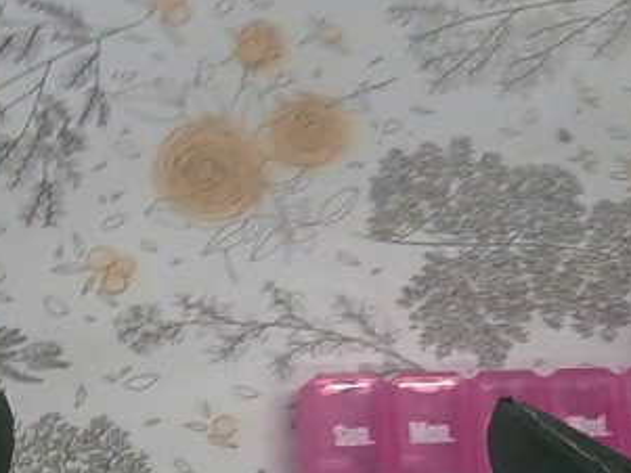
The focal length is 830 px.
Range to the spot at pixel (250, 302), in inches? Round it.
approximately 11 in
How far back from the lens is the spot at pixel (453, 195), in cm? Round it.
approximately 32 cm
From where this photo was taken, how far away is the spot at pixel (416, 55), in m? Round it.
approximately 0.34 m
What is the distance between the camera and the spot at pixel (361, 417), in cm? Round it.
approximately 26 cm
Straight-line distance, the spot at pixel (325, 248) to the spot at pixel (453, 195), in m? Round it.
approximately 0.06 m
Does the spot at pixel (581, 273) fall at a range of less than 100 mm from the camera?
no
